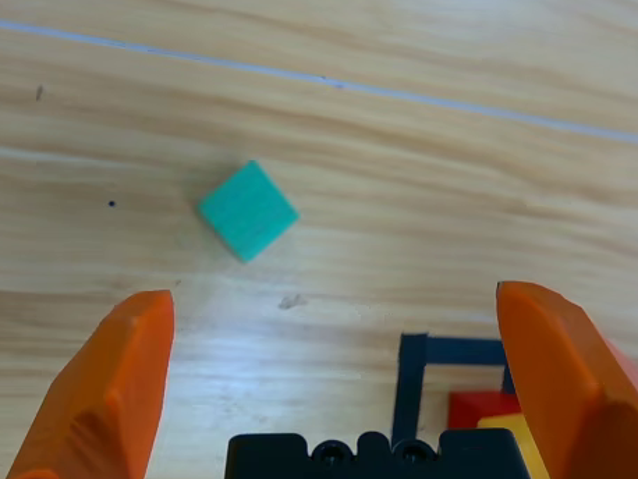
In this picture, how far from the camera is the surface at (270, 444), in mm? 75 millimetres.
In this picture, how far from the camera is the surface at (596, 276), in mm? 409 millimetres.
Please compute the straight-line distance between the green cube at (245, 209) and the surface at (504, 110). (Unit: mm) 202 millimetres.
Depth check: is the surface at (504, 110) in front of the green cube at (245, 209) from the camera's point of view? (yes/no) No.
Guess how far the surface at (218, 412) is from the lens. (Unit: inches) 13.1 inches.
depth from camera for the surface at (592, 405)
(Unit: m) 0.091 metres.
